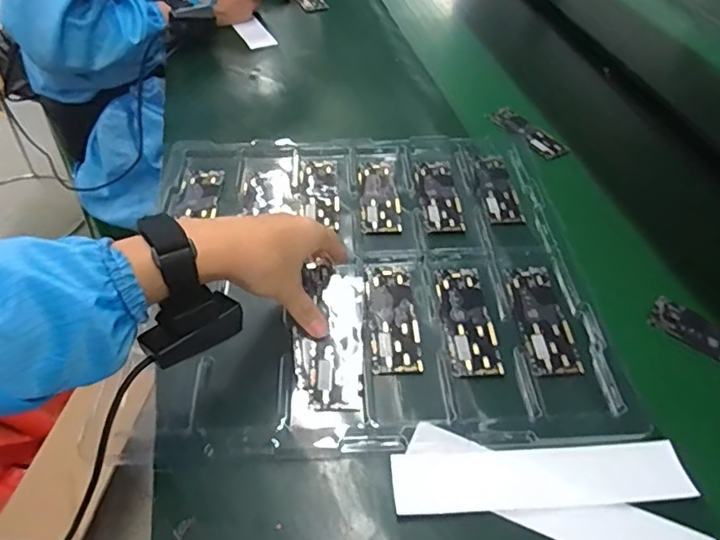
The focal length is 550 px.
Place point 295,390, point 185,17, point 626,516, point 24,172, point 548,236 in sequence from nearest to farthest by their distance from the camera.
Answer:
point 626,516 → point 295,390 → point 548,236 → point 185,17 → point 24,172

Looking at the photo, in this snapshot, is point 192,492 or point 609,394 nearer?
point 192,492

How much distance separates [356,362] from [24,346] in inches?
9.75

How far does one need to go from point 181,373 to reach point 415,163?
1.233 ft

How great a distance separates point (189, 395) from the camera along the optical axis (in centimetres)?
44.4

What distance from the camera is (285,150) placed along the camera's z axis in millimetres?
684

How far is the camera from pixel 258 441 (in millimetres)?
430

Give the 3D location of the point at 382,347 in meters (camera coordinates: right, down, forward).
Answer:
(0.020, 0.069, 0.492)

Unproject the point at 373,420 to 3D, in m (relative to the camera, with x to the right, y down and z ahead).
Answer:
(0.010, 0.120, 0.442)

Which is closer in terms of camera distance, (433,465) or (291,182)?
(433,465)

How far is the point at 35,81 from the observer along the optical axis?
0.867m

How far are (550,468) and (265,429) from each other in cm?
21.9

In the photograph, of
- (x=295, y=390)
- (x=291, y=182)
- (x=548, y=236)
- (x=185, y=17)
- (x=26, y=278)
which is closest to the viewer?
(x=26, y=278)

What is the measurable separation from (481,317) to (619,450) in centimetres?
15.6

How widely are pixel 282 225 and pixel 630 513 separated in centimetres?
33.1

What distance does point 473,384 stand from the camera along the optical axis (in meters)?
0.464

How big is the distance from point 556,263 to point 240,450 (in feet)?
1.153

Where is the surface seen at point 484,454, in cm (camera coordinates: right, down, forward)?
(9.5, 14.1, 42.4)

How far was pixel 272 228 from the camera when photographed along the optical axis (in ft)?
1.428

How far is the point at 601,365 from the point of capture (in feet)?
1.570

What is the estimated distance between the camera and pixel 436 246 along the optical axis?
58.0 centimetres

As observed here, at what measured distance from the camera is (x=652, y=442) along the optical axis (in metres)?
0.430

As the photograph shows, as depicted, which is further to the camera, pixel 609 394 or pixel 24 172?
pixel 24 172
